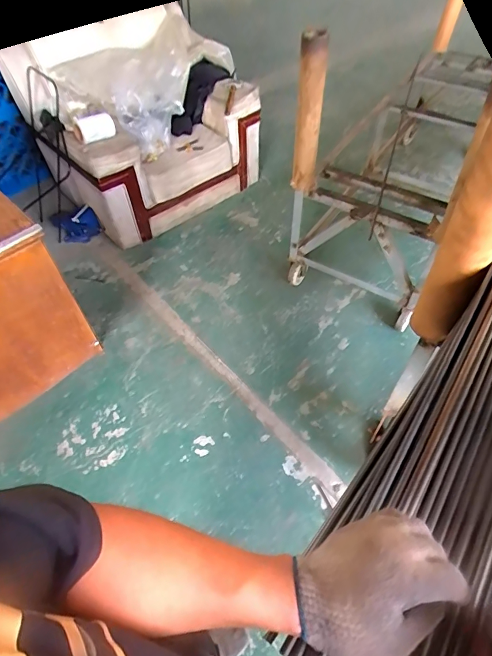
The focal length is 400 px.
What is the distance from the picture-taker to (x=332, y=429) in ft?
5.16

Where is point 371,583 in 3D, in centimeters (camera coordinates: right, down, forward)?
(10.7, 21.7, 33.9)

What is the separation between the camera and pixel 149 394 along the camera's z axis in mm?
1687

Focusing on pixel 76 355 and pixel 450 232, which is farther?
pixel 76 355

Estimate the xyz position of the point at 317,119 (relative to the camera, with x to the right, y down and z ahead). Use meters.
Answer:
(0.248, -0.726, 1.388)

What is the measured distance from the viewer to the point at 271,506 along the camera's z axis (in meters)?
1.44

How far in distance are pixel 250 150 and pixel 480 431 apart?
2.26 m

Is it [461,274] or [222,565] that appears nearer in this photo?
[222,565]

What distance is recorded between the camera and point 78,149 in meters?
1.91

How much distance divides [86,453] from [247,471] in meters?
0.63

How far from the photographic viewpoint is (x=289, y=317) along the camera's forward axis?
1915mm

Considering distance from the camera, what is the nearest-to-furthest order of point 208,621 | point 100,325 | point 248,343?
point 208,621
point 248,343
point 100,325

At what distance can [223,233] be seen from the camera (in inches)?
88.92

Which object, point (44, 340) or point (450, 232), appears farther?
point (44, 340)

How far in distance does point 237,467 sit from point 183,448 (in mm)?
223

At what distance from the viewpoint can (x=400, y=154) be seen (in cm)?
256.5

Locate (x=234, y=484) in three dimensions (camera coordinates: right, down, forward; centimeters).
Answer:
(-4.3, 57.5, 146.5)

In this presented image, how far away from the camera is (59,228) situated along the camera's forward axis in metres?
2.28

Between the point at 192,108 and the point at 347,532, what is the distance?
217.6 centimetres

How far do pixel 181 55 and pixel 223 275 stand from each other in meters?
1.13

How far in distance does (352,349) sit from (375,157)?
4.247ft

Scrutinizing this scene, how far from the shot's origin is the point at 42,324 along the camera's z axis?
1391 mm

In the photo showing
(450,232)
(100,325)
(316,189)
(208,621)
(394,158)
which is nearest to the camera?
(208,621)
